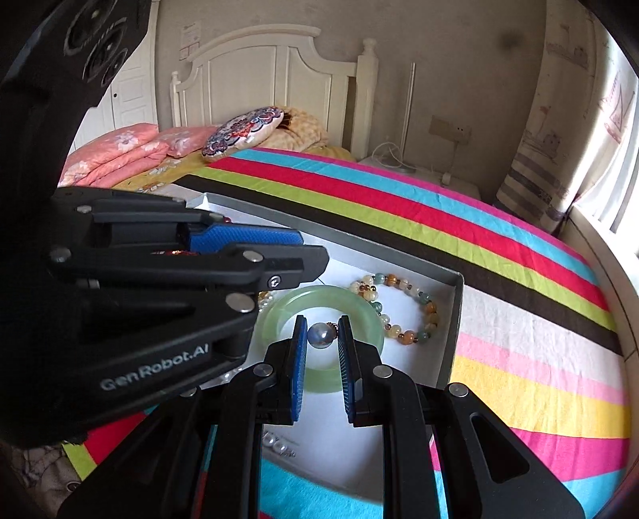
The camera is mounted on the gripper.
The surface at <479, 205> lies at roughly 37.2 cm from the camera.
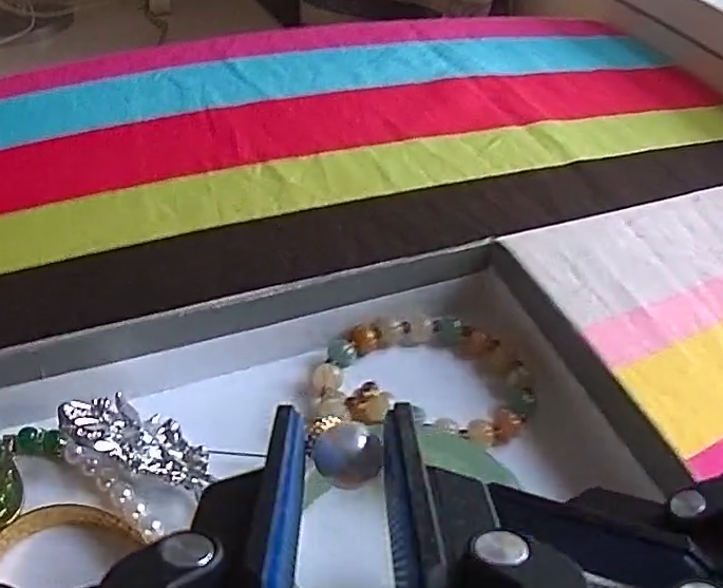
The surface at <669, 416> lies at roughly 22.4 cm from the camera.
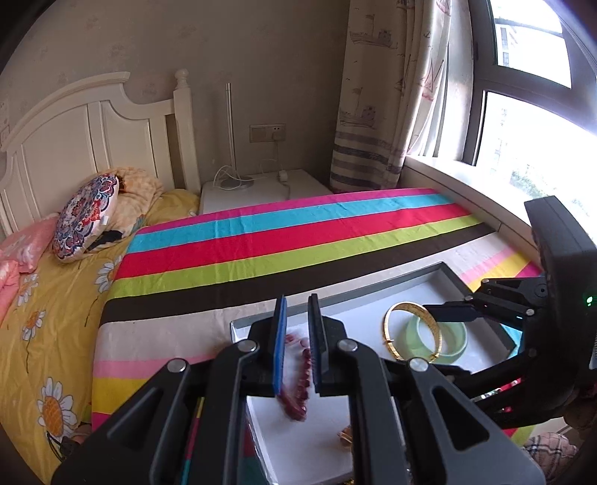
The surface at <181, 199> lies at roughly 86.6 cm from the camera.
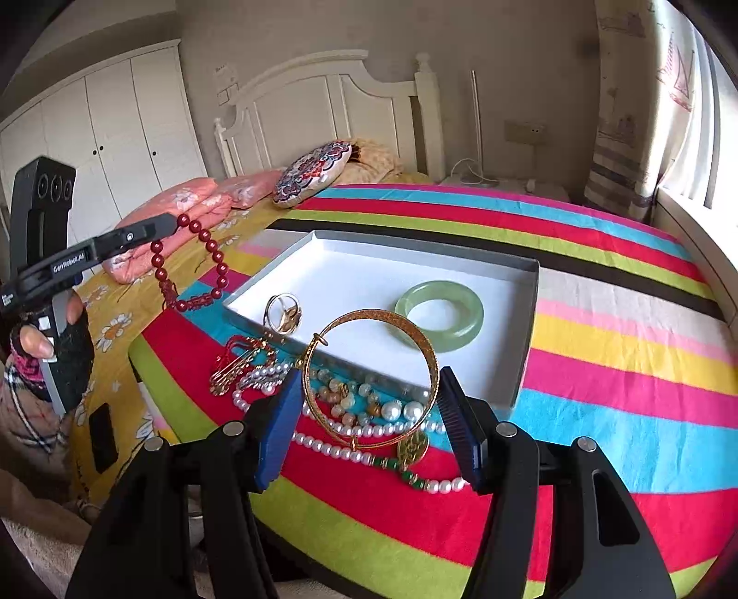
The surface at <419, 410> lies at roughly 18.4 cm from the camera.
